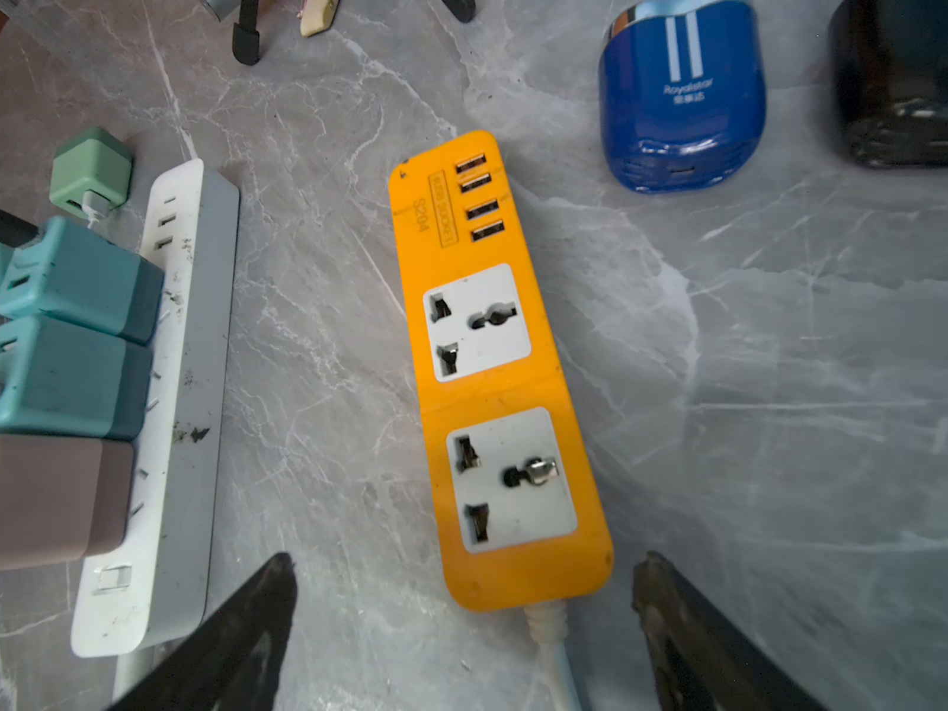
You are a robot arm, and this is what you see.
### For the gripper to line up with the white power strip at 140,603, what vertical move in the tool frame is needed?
Down by 2.4 inches

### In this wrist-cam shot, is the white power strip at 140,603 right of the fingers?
No

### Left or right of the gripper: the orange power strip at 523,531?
Right

